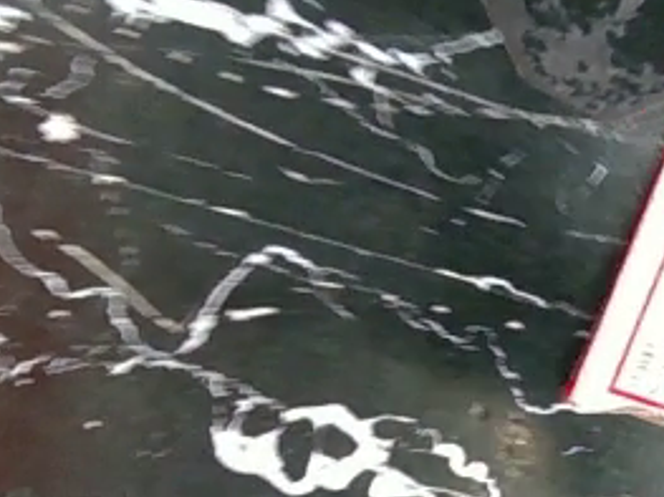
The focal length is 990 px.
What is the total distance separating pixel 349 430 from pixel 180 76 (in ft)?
0.302

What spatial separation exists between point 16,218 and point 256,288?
0.214ft

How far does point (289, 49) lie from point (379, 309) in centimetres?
6.2

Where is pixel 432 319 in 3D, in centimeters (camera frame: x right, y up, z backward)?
(2.3, -1.7, -22.7)

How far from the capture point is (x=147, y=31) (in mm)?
236

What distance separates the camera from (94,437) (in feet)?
0.833

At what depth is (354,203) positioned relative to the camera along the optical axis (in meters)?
0.229

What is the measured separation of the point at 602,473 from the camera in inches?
8.73

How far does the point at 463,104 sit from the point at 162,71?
0.070 m

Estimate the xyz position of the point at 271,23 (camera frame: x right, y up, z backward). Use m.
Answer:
(-0.014, 0.049, -0.228)

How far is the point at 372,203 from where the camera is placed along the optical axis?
0.746 ft

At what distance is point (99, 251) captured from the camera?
0.809 ft

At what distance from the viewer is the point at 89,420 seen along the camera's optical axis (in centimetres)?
25.3

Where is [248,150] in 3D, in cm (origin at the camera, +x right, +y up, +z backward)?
(-1.9, 2.2, -23.3)

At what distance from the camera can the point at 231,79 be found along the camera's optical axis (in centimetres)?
23.2

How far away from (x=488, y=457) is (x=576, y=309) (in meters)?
0.041

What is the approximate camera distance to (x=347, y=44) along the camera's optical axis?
0.225 m

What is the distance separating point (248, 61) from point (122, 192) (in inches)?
1.76
